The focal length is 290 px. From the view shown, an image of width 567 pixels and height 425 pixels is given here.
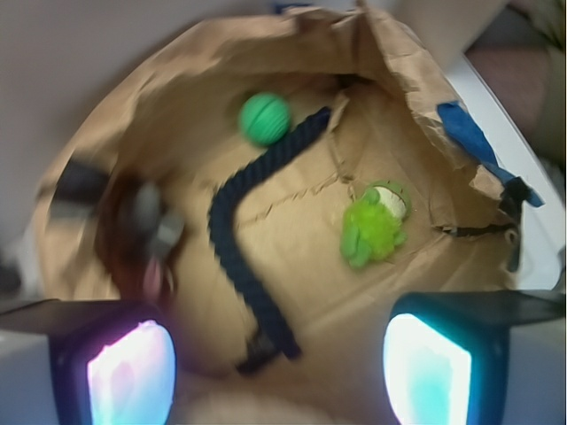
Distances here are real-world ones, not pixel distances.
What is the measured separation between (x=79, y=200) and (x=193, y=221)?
10.5 cm

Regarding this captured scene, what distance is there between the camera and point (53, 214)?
0.148 metres

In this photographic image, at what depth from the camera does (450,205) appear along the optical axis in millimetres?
224

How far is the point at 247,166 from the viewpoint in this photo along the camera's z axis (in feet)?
0.813

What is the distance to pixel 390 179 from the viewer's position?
25.0 centimetres

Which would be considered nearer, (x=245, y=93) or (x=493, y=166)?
(x=493, y=166)

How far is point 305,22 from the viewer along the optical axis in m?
0.167

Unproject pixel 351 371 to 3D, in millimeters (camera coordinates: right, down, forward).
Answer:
(64, 120, 222)

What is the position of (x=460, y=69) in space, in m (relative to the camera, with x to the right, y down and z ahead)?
(0.182, -0.140, 0.262)

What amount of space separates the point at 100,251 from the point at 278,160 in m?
0.148

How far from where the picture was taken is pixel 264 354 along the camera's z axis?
0.743ft

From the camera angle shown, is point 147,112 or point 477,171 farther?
point 147,112

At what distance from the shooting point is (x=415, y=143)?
242 mm

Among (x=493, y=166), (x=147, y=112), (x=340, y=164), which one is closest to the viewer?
(x=493, y=166)

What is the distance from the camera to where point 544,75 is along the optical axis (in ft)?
1.199

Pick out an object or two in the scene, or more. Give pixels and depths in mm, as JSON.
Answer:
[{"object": "green animal", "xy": [374, 226], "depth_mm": 206}, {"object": "round teal textured ball", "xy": [265, 119], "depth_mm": 231}, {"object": "crumpled brown paper bowl", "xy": [177, 115], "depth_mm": 230}]

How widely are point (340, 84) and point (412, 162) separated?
92mm

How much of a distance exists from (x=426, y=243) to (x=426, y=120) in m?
0.121
